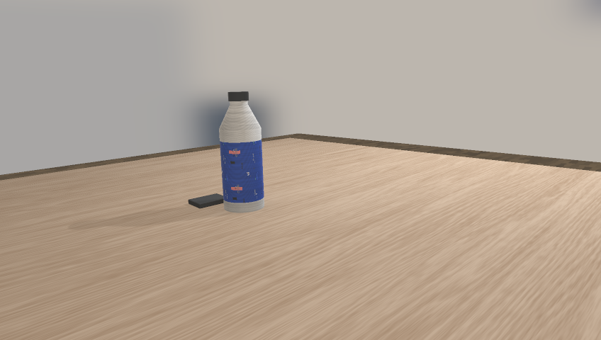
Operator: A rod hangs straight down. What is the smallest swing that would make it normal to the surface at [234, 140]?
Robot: About 89 degrees.
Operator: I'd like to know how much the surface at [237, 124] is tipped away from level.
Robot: About 62 degrees.
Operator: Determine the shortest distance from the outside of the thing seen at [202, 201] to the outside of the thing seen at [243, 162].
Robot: About 0.4 inches.
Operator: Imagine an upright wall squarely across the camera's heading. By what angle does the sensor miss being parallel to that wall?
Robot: About 12 degrees.
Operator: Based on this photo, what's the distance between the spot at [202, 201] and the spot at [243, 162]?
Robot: About 4.2 inches.
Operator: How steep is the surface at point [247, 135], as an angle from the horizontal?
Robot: About 90 degrees.
